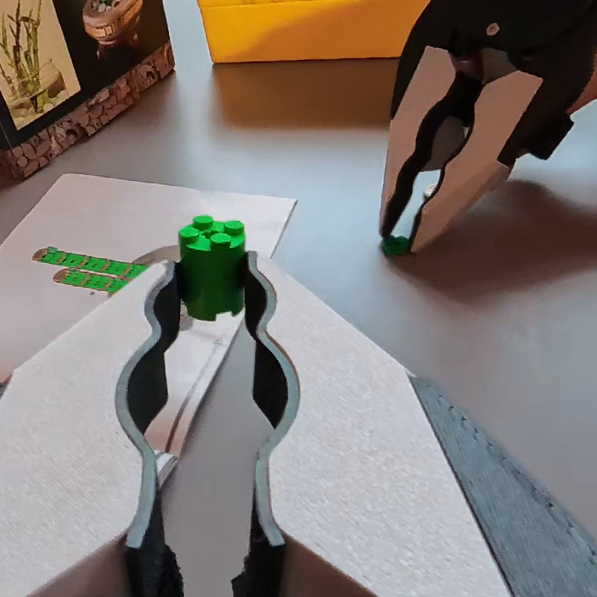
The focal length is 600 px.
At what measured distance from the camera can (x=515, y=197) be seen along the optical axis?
0.387m

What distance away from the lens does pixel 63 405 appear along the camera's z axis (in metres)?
0.086

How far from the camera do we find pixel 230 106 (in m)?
0.485

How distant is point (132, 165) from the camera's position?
431 millimetres

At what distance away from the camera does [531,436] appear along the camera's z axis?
268mm

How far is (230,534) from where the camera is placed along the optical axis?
23.6 centimetres

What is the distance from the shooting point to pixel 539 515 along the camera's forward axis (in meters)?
0.078
